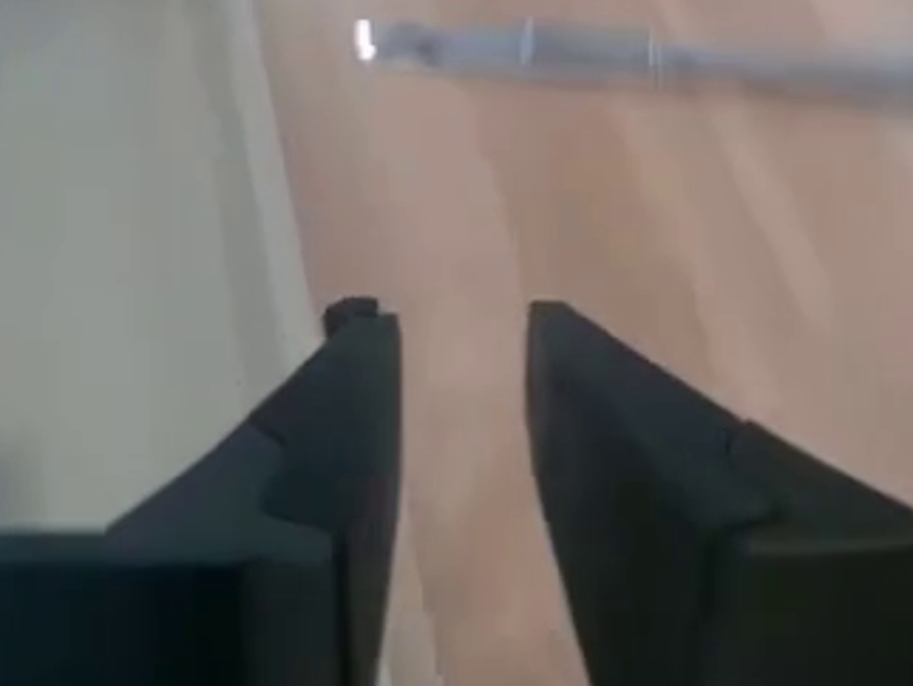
Q1. right or left: which way should the stainless table knife at 531,49 be moved, in this photo, to come into line with the gripper?
A1. left

Q2. If the camera-carrying gripper advances 0.4m, do the fingertips stop short of the point even with the stainless table knife at 531,49?
A2. no

